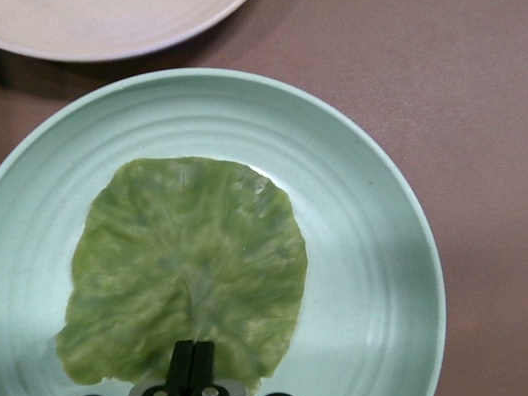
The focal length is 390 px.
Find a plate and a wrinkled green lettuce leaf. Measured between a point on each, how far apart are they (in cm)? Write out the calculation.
Plate: at (363, 358), depth: about 16.8 cm
Wrinkled green lettuce leaf: at (190, 253), depth: about 16.1 cm
Offset in the image plane: about 8.8 cm
Depth offset = 16.8 - 16.1 = 0.7 cm
Distance = sqrt(offset in the image plane^2 + depth offset^2) = sqrt(8.8^2 + 0.7^2) = 8.8 cm
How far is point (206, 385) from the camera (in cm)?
12.2
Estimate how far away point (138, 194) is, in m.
0.165
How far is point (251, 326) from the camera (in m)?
0.160
